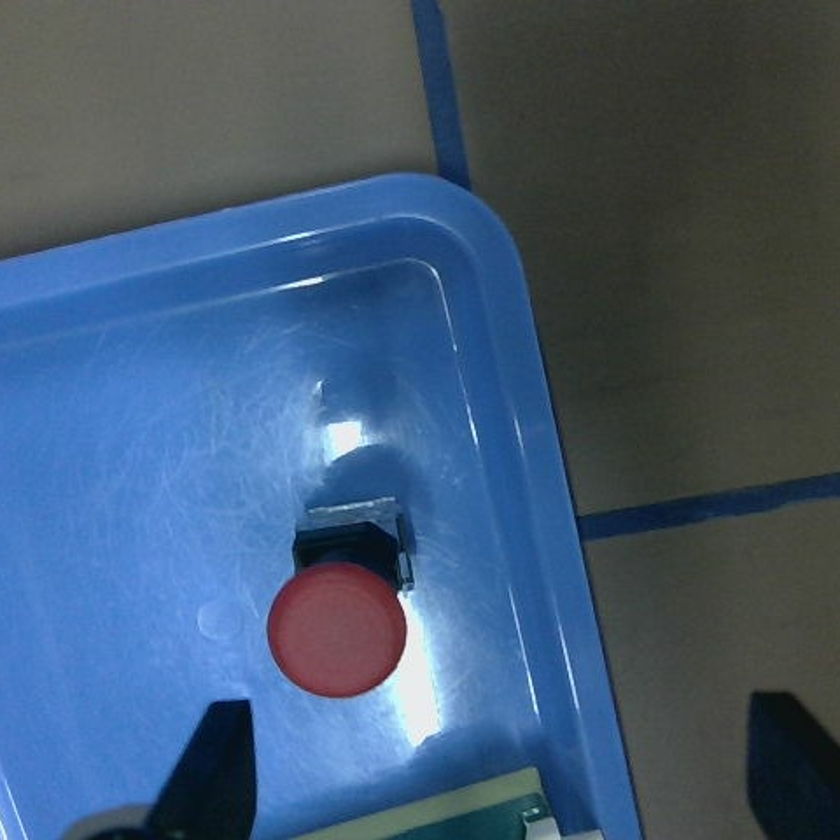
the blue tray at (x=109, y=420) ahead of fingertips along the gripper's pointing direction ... 0.107 m
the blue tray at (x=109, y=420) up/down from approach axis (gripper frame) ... up 0.047 m
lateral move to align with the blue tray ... left 0.117 m
